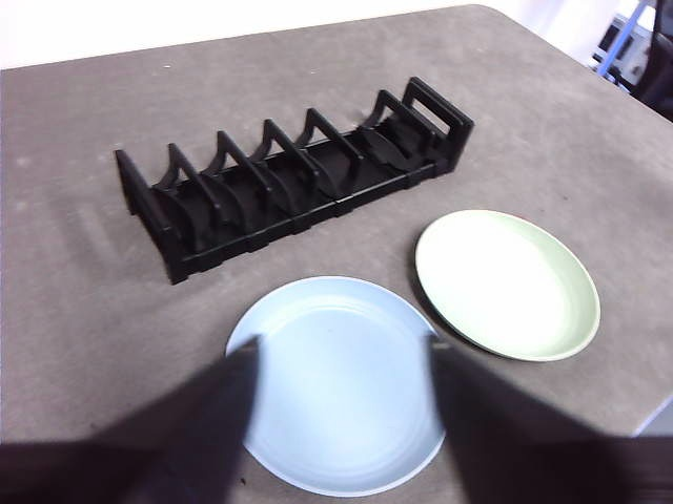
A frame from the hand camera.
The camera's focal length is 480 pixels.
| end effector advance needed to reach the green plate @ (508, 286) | 14.6 in. |
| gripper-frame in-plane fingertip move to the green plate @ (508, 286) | 7.2 in to the right, 5.9 in down. |
